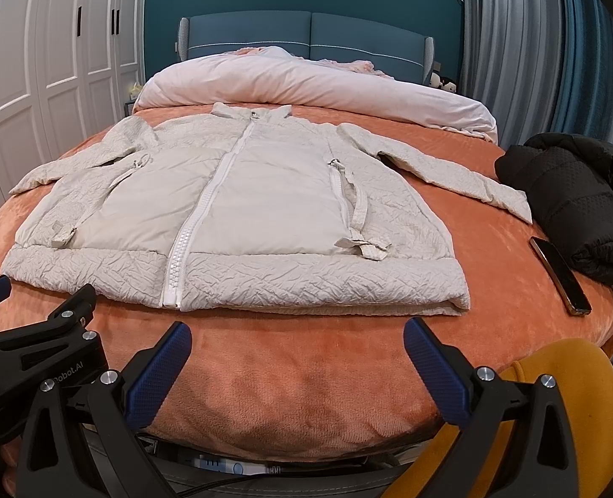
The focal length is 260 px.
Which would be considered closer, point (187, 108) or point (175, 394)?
point (175, 394)

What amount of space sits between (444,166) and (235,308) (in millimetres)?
436

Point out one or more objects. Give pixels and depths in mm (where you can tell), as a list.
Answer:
- orange blanket (296, 384): 141 mm
- yellow chair (589, 407)
- rolled pink duvet (308, 88): 846 mm
- black jacket (570, 193)
- cream padded jacket (233, 211): 215 mm
- phone (560, 274)

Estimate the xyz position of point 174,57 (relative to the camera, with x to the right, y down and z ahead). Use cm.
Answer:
(-103.1, -152.8, 144.7)

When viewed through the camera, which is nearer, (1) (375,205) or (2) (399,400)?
(2) (399,400)

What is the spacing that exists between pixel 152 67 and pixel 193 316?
7.729 feet

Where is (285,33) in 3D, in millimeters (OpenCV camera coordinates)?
(-128, -1490, 1336)

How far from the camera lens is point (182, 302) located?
15.1cm

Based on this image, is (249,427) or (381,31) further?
(381,31)

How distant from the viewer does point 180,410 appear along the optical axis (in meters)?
0.12

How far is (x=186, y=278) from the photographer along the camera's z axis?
0.523 feet

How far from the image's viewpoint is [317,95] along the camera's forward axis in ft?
2.82

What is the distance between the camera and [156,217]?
7.53 inches

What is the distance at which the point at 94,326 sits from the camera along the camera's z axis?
146 mm

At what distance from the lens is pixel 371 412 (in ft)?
0.42

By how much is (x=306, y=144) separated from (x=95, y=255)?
0.35 m

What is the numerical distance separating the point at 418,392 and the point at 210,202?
22.9 cm

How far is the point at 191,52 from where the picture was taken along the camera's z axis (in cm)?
131.8
